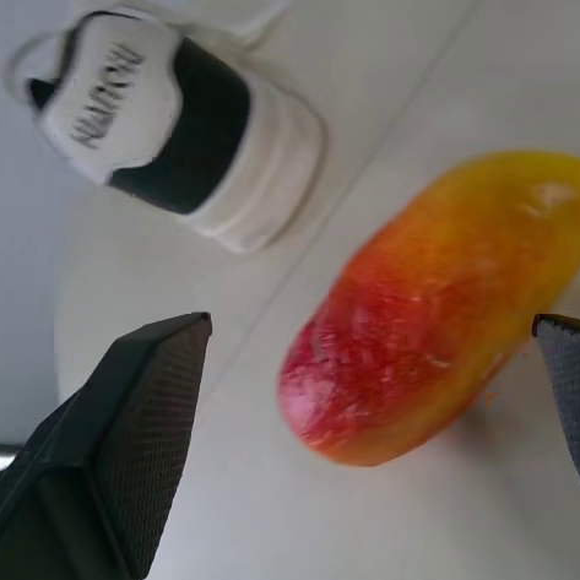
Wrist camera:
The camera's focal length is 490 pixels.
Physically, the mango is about 4.0 inches in length.
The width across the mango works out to 1.9 inches.
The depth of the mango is 4.5 inches.
